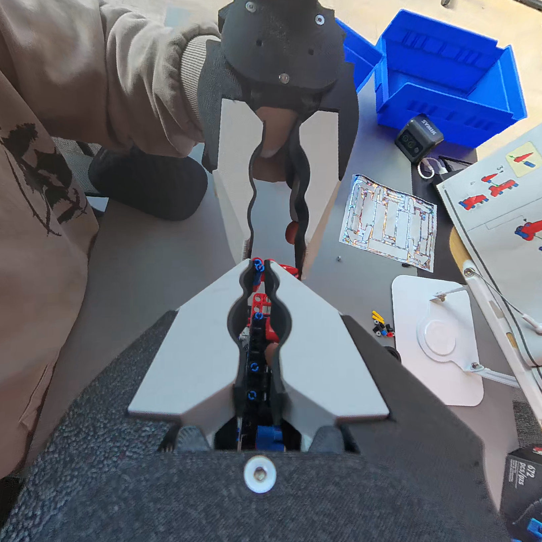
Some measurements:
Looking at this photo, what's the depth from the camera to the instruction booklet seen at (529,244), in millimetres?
Estimated at 313 mm.
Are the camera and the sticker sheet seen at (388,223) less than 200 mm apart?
No.
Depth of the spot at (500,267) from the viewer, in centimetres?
Roughly 33 cm from the viewpoint.
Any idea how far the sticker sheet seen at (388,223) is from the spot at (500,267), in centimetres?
About 25 cm, straight-line.
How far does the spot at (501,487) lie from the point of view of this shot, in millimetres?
Somewhere near 433 mm.
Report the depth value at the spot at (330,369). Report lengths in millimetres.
74 mm from the camera.
